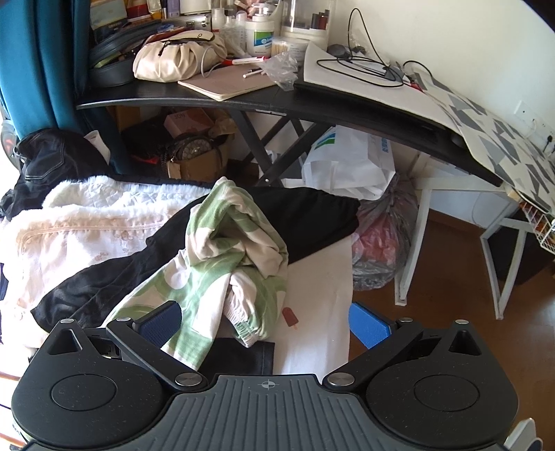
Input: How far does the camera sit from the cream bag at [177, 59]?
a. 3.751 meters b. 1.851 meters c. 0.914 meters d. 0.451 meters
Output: d
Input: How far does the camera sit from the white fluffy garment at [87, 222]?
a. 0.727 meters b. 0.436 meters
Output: b
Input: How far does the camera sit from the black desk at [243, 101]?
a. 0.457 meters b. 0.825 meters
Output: a
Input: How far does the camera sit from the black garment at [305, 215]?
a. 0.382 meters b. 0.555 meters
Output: b
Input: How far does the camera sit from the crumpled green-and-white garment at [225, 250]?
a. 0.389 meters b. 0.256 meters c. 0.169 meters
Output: a
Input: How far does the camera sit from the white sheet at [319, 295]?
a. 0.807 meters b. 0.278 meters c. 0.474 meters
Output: c
